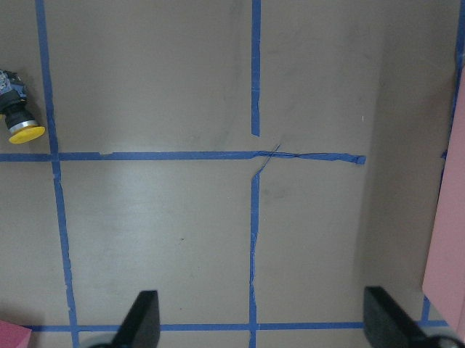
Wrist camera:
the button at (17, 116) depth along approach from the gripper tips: 8.6in
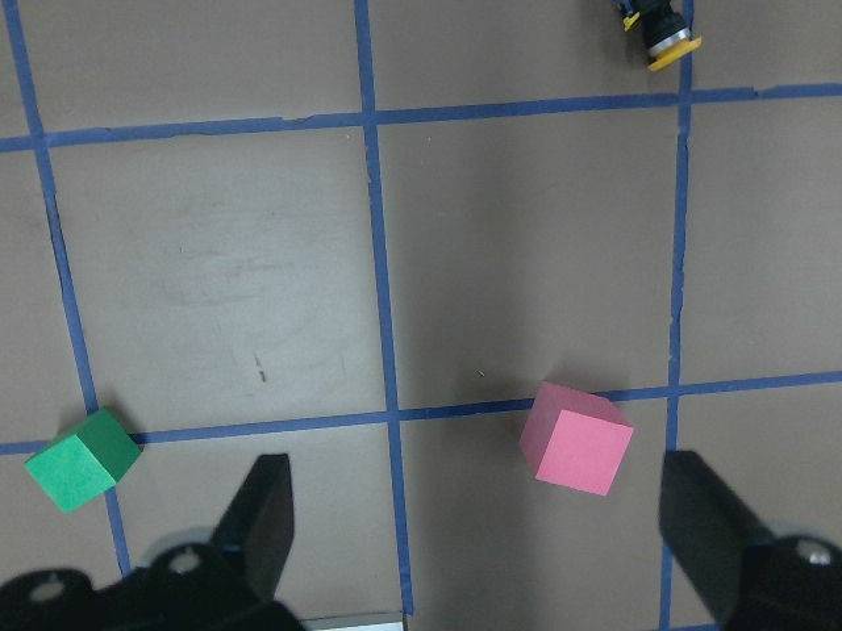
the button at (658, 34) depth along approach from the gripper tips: 12.3in
